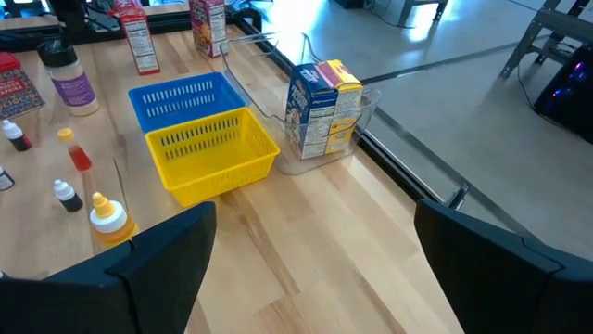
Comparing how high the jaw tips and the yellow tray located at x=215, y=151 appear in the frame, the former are lower.
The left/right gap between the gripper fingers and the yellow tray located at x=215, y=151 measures 5.2 inches left.
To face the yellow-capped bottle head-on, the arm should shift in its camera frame down.
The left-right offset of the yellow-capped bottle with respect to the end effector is 6.8 inches left.
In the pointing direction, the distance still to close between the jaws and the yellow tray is 13.8 inches.
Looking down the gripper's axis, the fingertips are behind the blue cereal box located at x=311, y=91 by 11.8 inches.
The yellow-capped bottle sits 10.8 inches from the camera.
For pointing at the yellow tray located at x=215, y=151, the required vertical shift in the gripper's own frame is down.
